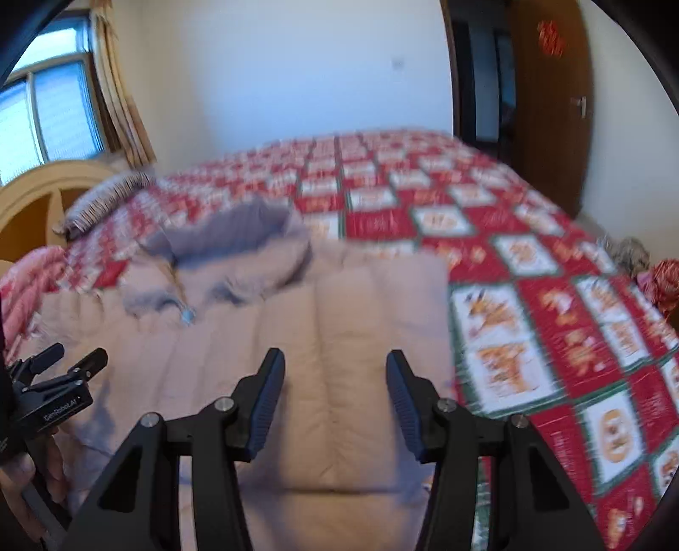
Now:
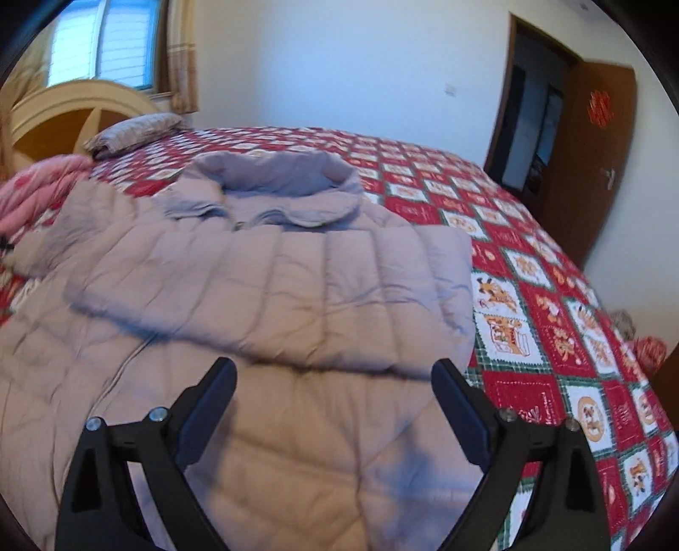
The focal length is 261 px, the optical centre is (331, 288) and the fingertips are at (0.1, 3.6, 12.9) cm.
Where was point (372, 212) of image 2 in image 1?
[328, 249]
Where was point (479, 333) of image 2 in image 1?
[472, 382]
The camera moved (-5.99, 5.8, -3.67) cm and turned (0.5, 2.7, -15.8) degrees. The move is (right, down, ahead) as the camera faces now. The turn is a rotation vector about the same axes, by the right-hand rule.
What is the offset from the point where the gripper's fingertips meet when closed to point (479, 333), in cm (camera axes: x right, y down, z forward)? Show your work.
Match in image 1: (472, 382)
Lens distortion: too large to triangulate
Depth by eye ≈ 20.6 cm
Right of the camera ≈ 13.4 cm
Down from the camera ≈ 4.1 cm
From the fingertips = (right, down, depth) - fingertips = (13.4, 4.1, 20.6) - (0.1, 3.6, 12.9) = (13.3, 0.5, 7.7) cm
Between the fingers? no
